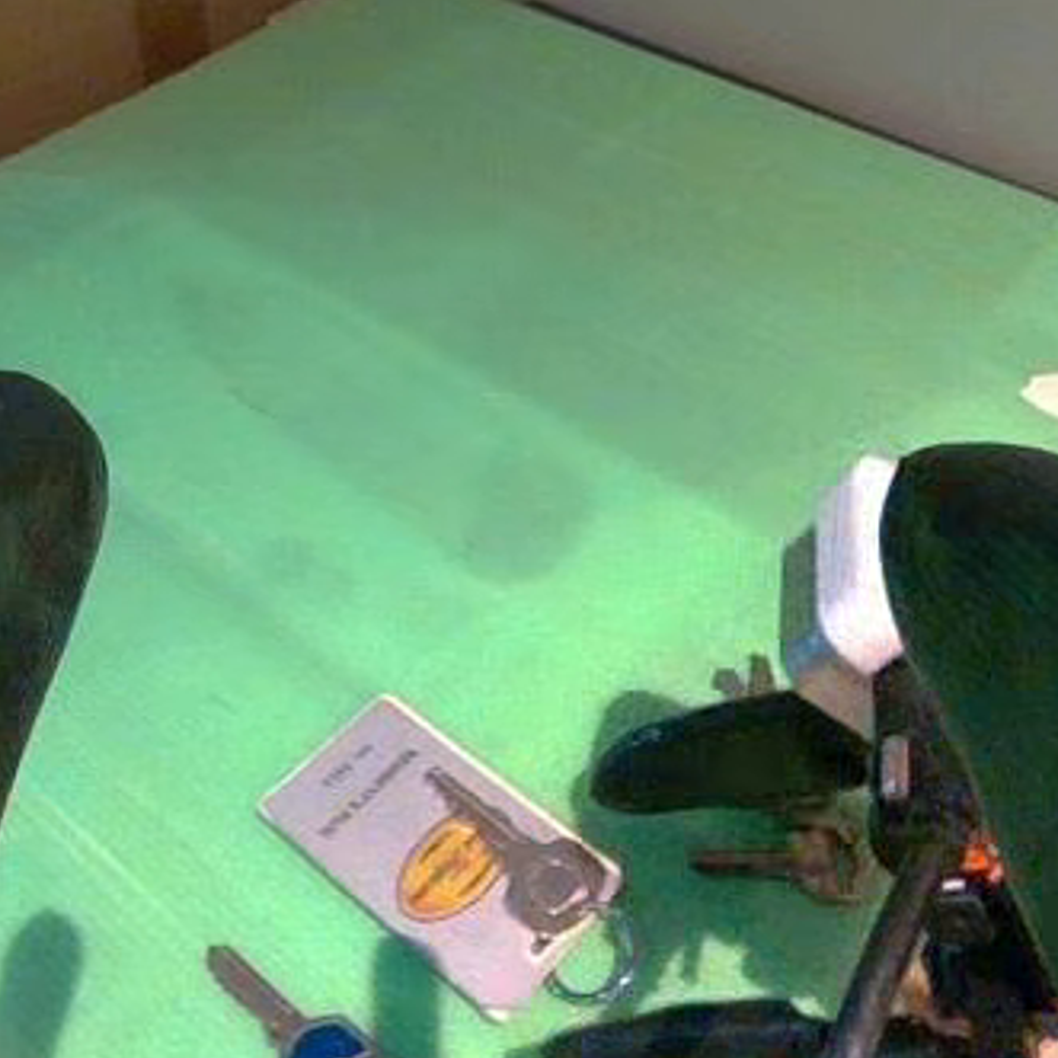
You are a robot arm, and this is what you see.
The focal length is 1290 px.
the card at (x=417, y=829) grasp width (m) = 0.048
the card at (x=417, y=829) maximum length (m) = 0.082
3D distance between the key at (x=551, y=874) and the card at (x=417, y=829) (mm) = 36
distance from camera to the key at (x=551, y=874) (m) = 0.322
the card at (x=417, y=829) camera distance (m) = 0.332
